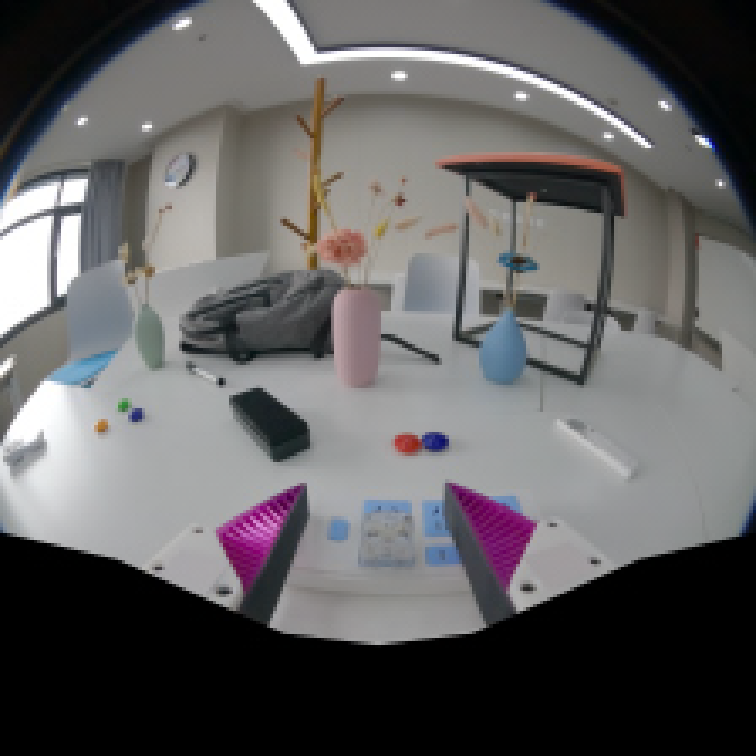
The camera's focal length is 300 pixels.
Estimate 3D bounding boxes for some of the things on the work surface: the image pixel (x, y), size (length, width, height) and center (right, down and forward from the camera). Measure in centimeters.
1. clear plastic box: [389, 534]; [3.5, 2.3, 6.5]; [0.6, 11.8, 17.2] cm

